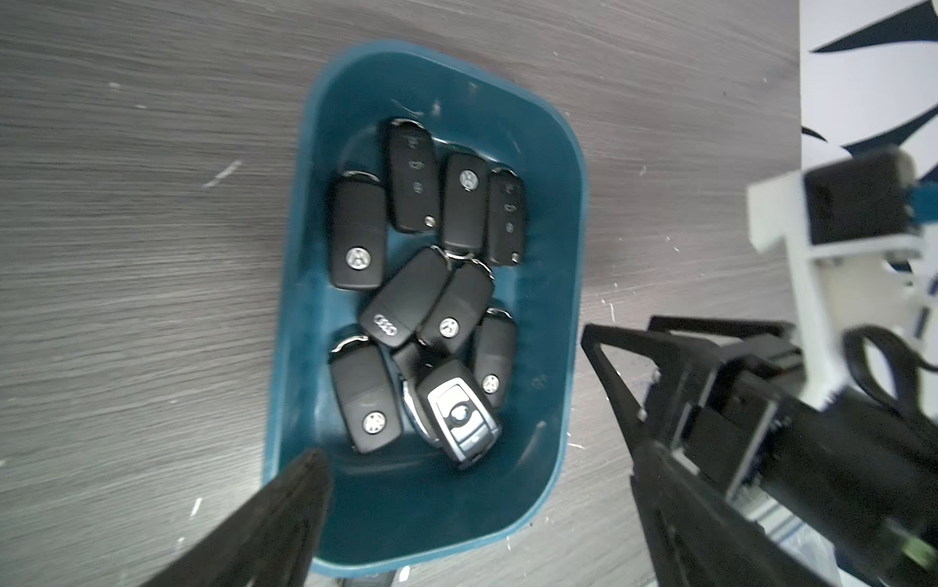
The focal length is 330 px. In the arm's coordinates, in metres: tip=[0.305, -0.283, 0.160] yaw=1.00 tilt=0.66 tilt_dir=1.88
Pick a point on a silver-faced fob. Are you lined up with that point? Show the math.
Silver-faced fob: pixel (462, 412)
Where the gripper would land if lowered vertically: (388, 375)
Error right in the picture: about 0.043 m
Error up in the picture: about -0.023 m
Picture right, in the arm's axes = (cos(yaw), sin(yaw)) = (cos(1.00), sin(1.00)) = (0.540, 0.841)
Picture up, in the arm's axes = (-sin(yaw), cos(yaw)) = (-0.841, 0.540)
Move = error right * picture right + error up * picture up = 0.043 * (0.540, 0.841) + (-0.023) * (-0.841, 0.540) = (0.043, 0.024) m
Goal = tip + move = (0.305, -0.283) + (0.043, 0.024) = (0.348, -0.259) m
Length of the move = sqrt(0.043^2 + 0.024^2) = 0.049 m
Lined up (within 0.02 m)? 0.049 >= 0.02, so no
